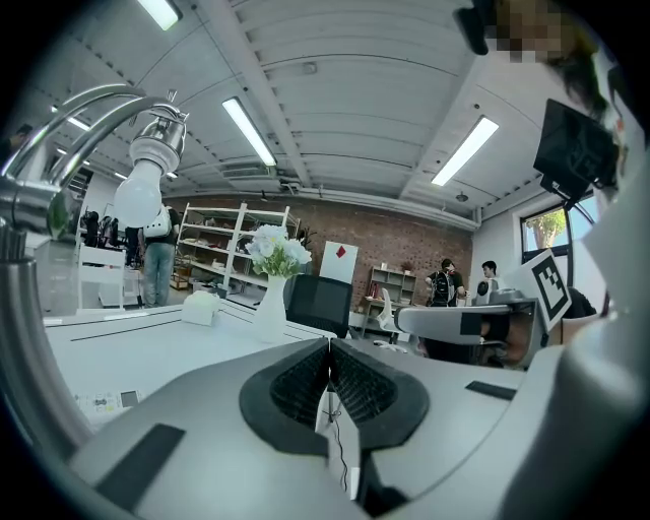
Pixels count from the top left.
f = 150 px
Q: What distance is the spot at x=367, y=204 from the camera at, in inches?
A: ~108.3 inches
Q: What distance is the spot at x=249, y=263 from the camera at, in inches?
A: ~120.5 inches
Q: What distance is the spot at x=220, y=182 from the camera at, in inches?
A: ~130.9 inches
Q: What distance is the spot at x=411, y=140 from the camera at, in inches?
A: ~59.9 inches
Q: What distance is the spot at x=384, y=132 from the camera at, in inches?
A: ~60.3 inches
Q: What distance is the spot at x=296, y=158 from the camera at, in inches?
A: ~88.2 inches
